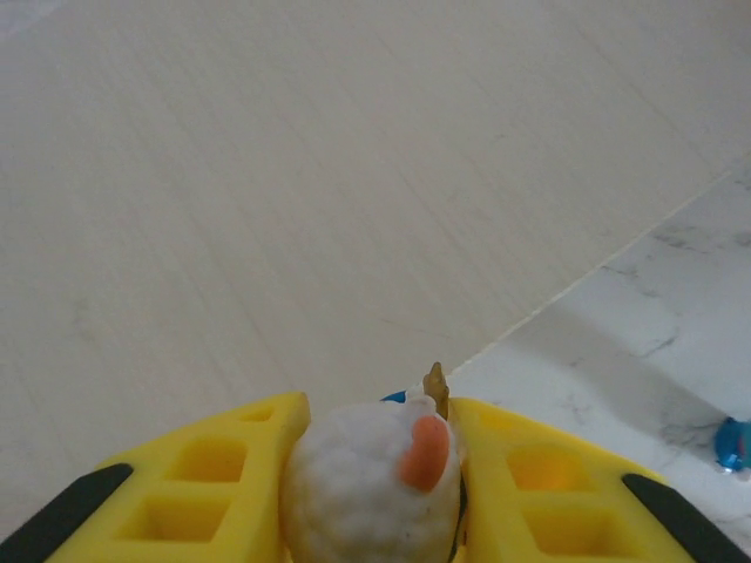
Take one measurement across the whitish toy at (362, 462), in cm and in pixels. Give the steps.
Real size ≈ 2.5 cm
Opposite edges: (289, 462), (461, 462)
Size in the image = 461 - 289 = 172 px
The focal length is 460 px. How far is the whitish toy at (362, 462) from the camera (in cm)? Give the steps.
Distance = focal length · real size / size in the image = 460 · 2.5 / 172 = 6.7 cm
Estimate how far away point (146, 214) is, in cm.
15.7
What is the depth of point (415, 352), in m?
0.142
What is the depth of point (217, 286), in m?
0.150
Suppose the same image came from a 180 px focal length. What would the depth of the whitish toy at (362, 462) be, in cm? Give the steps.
Distance = focal length · real size / size in the image = 180 · 2.5 / 172 = 2.6 cm
